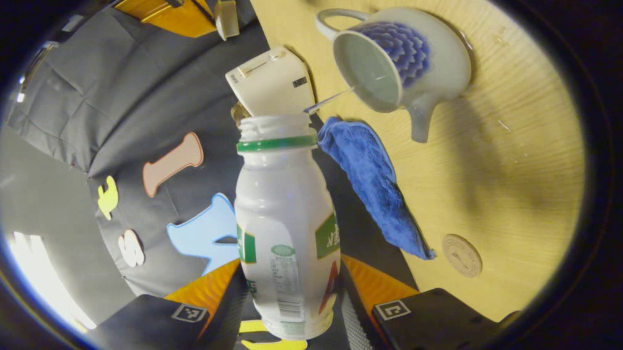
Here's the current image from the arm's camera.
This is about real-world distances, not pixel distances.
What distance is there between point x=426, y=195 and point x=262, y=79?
Approx. 38.1 centimetres
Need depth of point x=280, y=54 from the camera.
Approx. 34.5 centimetres
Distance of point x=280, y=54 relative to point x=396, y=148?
Approx. 31.5 centimetres
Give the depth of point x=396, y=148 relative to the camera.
Approx. 27.6 centimetres
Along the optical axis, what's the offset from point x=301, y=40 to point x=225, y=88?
Approx. 30.4 centimetres
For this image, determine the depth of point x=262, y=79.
Approx. 34.9 centimetres
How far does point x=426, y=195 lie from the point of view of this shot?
Approx. 26.1 centimetres
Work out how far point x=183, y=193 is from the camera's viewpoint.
Approx. 57.9 centimetres
